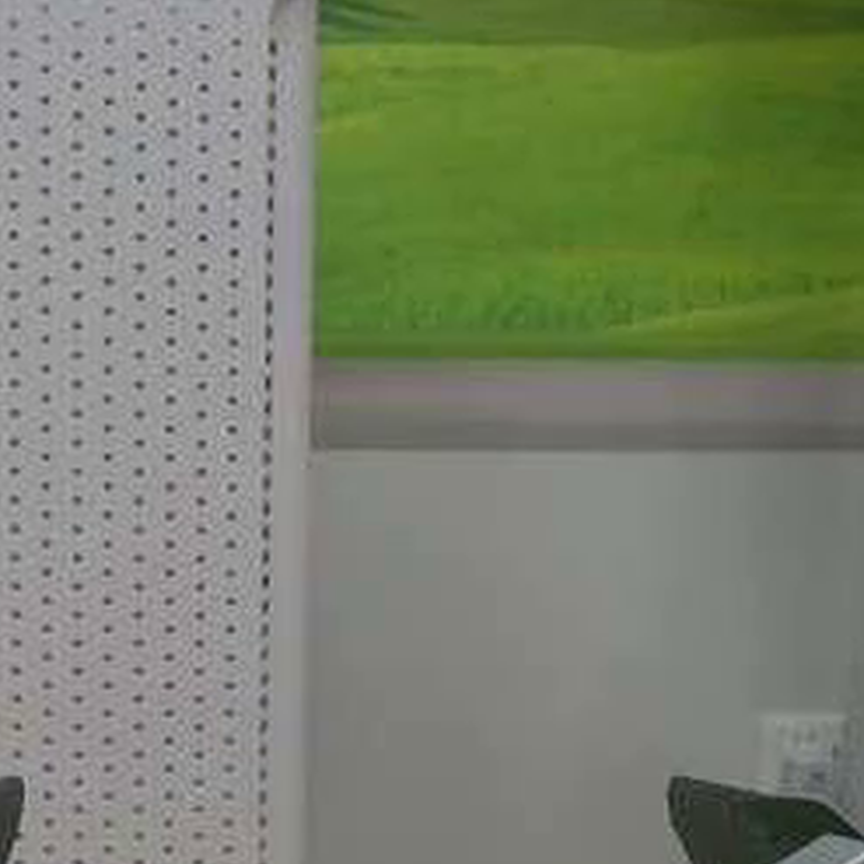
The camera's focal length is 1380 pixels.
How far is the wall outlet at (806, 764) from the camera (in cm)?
138.0
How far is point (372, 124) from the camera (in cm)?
125.2
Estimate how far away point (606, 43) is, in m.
1.251
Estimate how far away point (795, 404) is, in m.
1.297
